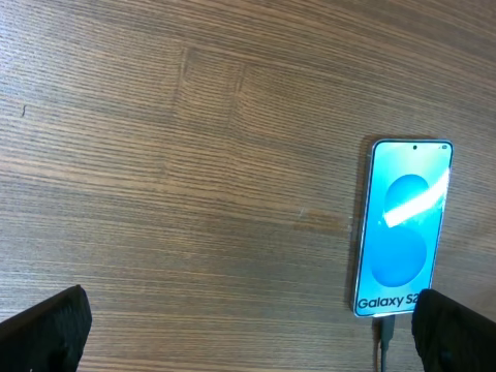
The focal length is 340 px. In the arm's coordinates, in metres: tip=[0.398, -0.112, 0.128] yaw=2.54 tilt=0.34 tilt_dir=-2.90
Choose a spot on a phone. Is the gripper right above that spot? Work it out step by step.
Phone: pixel (411, 161)
Spot straight below the gripper: (207, 195)
Offset right in the picture ≈ 0.151 m
Offset up in the picture ≈ 0.021 m
Picture right, in the arm's axes = (cos(yaw), sin(yaw)) = (cos(2.54), sin(2.54)) = (-0.824, 0.566)
Picture up, in the arm's axes = (-sin(yaw), cos(yaw)) = (-0.566, -0.824)
Move = offset right × picture right + offset up × picture up = 0.151 × (-0.824, 0.566) + 0.021 × (-0.566, -0.824) = (-0.136, 0.068) m
Target = tip + move = (0.398, -0.112) + (-0.136, 0.068) = (0.262, -0.044) m
Length of the move = √((-0.136)² + 0.068²) = 0.152 m
Lined up (within 0.02 m)? 0.152 ≥ 0.02, so no
